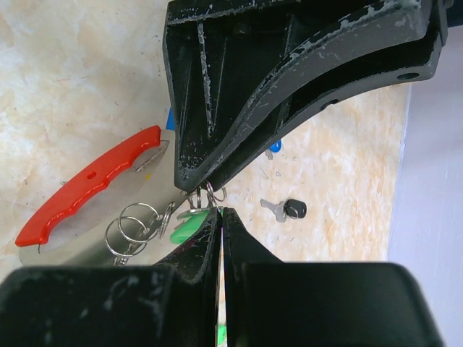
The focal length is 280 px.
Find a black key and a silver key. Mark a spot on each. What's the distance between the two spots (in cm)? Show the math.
Black key: at (294, 207), depth ≈ 36.1 cm
Silver key: at (277, 209), depth ≈ 34.8 cm
Difference across the image ≈ 2.4 cm
Depth difference = 36.1 - 34.8 = 1.3 cm
Distance = √(difference across the image² + depth difference²) = √(2.4² + 1.3²) = 2.7 cm
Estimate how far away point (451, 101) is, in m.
0.572
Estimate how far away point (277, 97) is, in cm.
10.7
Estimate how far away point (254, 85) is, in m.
0.114
